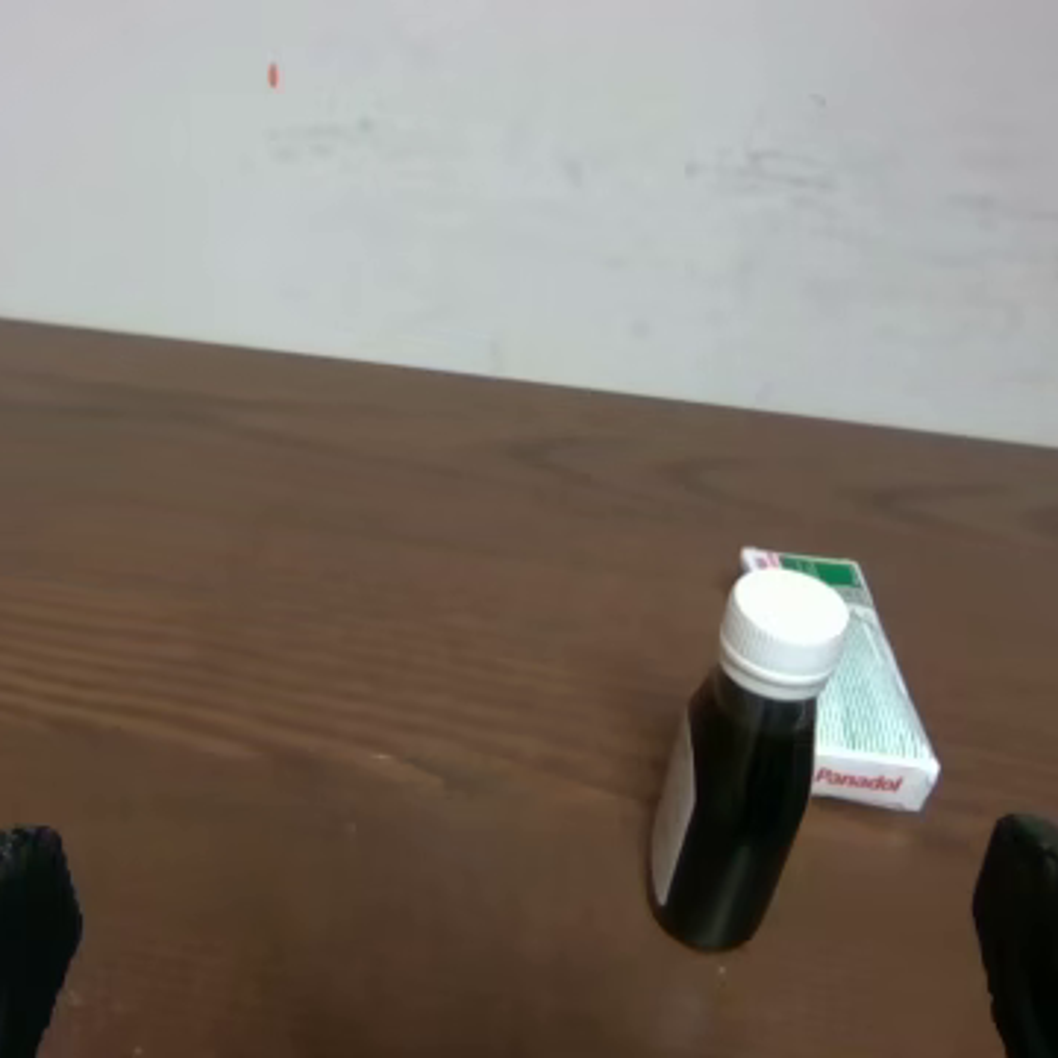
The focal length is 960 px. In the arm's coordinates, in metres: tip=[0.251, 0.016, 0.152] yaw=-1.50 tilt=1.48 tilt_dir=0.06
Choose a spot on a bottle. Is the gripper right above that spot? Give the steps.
Bottle: pixel (742, 765)
Going straight down, the gripper lands: below the image
Gap right in the image ≈ 0.071 m
Gap up in the image ≈ 0.113 m
Image right, in the arm's axes = (cos(yaw), sin(yaw)) = (cos(-1.50), sin(-1.50)) = (0.071, -0.997)
Image up, in the arm's axes = (-sin(yaw), cos(yaw)) = (0.997, 0.071)
Move = gap right * image right + gap up * image up = 0.071 * (0.071, -0.997) + 0.113 * (0.997, 0.071) = (0.118, -0.063) m
Target = tip + move = (0.251, 0.016) + (0.118, -0.063) = (0.369, -0.047) m
Distance to move = sqrt(0.118^2 + (-0.063)^2) = 0.134 m
Lined up (within 0.02 m)? 0.134 >= 0.02, so no
